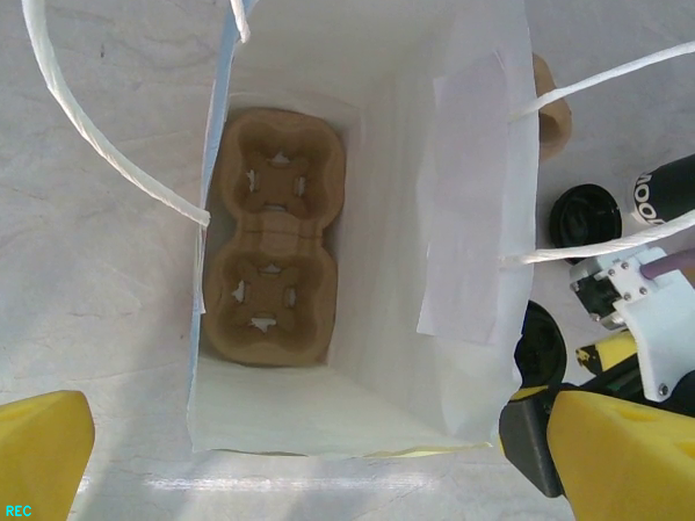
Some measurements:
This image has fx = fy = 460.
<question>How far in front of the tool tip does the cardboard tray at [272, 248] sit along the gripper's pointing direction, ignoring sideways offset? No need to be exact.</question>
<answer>268 mm.</answer>
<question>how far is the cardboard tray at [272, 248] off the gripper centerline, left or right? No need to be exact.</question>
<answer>Left: 37 mm.</answer>
